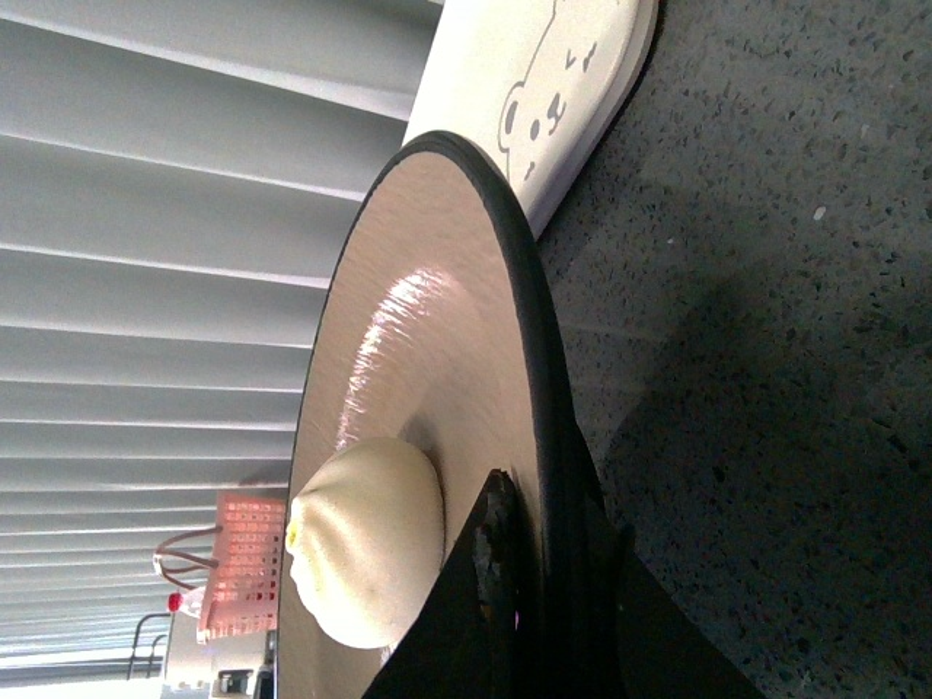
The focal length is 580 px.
### For my lab report, what is the width of the bun (millimetres)?
The bun: about 44 mm.

### How far into the scene is the bun, counting from the camera (millimetres)?
Around 151 mm.

